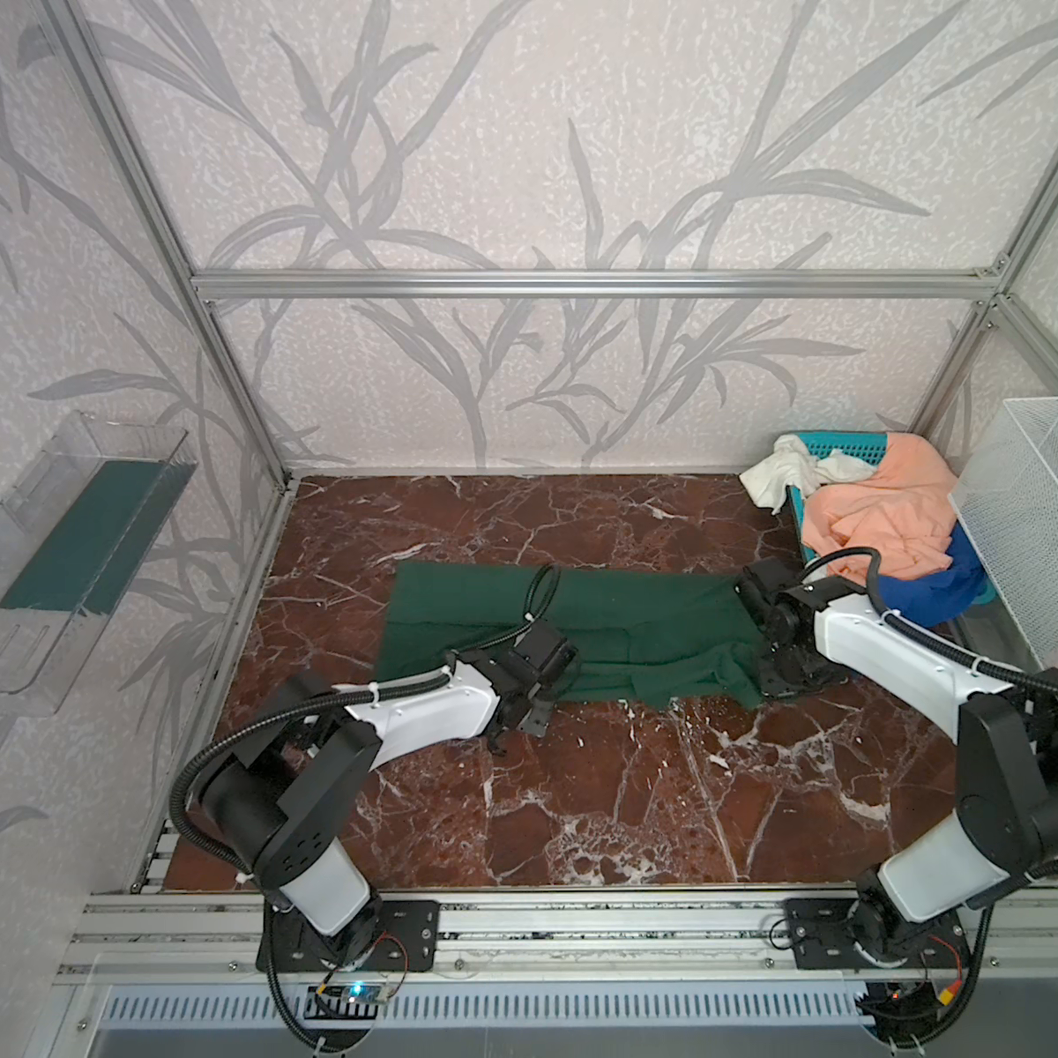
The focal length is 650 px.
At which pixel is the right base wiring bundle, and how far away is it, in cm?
(920, 1013), 71.4 cm
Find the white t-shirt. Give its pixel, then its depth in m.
(789, 471), 1.094 m
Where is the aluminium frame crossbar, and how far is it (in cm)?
(932, 285), 97.1 cm
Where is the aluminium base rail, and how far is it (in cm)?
(531, 936), 76.2 cm
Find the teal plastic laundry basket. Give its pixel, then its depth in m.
(873, 445), 1.167 m
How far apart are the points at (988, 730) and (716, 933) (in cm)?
47.0
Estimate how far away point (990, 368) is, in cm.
103.1
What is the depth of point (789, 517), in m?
1.093
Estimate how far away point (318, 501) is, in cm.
121.0
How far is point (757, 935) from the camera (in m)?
0.768
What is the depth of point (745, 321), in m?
1.053
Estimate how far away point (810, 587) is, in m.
0.676
